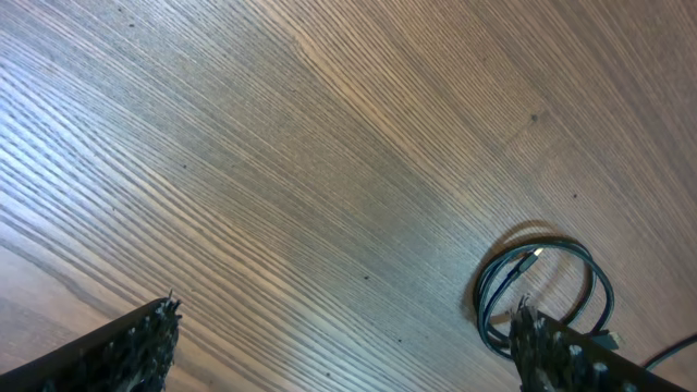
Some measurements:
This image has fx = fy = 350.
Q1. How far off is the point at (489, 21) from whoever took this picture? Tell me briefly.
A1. I'd estimate 235 millimetres.

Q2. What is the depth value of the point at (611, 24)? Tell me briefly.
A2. It's about 248 millimetres away.

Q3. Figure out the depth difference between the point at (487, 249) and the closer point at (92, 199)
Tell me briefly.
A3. by 62 millimetres

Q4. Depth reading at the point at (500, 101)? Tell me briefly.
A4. The depth is 256 millimetres.

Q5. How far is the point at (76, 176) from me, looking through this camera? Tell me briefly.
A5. 233 millimetres.

